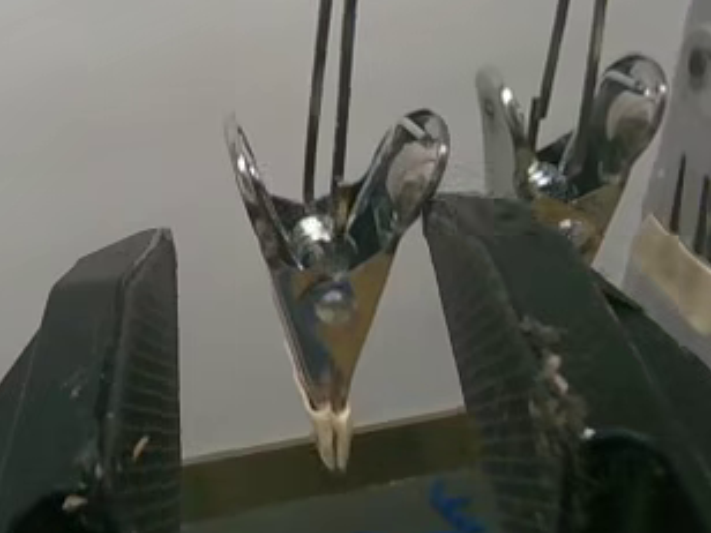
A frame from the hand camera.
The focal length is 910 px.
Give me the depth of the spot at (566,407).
~7.0 centimetres
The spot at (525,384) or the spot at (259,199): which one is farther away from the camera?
the spot at (259,199)
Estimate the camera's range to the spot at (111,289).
~8.4 centimetres
